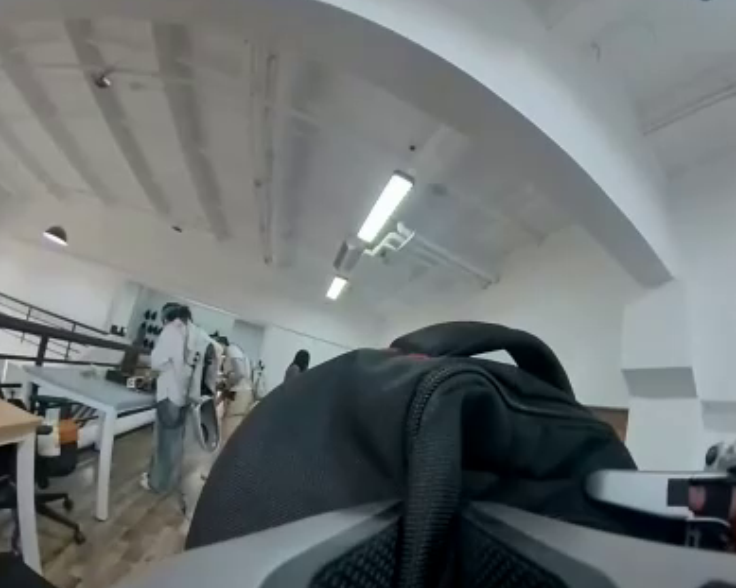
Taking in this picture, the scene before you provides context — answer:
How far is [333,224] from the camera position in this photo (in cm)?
449.1

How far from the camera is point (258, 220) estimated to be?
4.959 m

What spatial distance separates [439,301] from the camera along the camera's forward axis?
435.2 cm

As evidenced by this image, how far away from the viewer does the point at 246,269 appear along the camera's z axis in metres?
6.606

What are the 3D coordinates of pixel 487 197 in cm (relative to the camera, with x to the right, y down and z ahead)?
(112.0, -98.9, 266.3)

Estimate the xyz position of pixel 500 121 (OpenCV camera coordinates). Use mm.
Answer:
(432, -637, 913)

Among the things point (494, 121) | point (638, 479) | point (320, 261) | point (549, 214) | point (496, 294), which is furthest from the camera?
point (320, 261)

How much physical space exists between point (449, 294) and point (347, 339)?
3249mm

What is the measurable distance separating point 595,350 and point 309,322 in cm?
586.1

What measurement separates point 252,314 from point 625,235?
6648 millimetres

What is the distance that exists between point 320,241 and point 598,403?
4.666 meters

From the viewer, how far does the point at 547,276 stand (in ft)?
7.799

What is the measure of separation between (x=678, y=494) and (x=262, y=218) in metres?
5.200

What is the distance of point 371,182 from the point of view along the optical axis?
133.07 inches

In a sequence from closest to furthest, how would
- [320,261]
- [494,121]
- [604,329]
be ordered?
[494,121]
[604,329]
[320,261]

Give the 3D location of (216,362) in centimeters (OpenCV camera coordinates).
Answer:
(-123.9, 49.9, 222.0)

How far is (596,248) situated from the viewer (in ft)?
6.274

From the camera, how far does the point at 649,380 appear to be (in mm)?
1047

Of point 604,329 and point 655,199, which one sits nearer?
point 655,199

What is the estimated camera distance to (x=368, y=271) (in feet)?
16.655

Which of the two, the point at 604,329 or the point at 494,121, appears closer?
the point at 494,121

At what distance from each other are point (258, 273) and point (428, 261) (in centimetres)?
461.1

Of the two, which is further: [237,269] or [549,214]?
[237,269]
